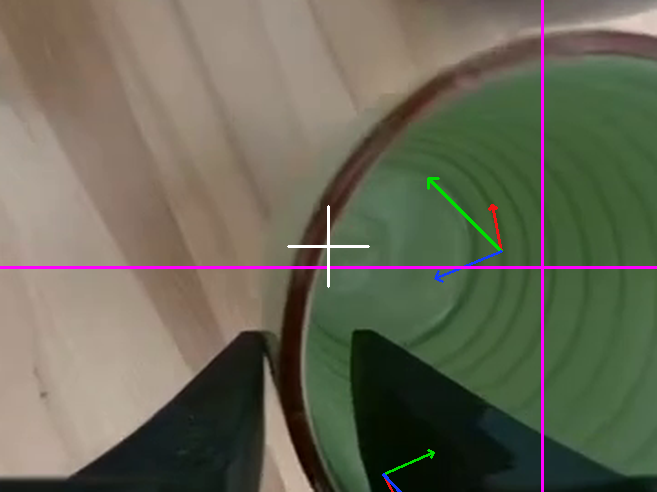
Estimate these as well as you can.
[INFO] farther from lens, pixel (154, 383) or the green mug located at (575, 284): pixel (154, 383)
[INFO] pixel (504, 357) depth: 16cm
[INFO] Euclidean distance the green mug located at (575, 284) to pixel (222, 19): 12cm
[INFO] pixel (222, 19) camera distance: 18cm
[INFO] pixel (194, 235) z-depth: 19cm
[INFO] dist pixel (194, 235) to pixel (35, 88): 6cm
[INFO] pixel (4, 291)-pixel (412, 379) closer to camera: pixel (412, 379)
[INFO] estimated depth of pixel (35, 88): 17cm
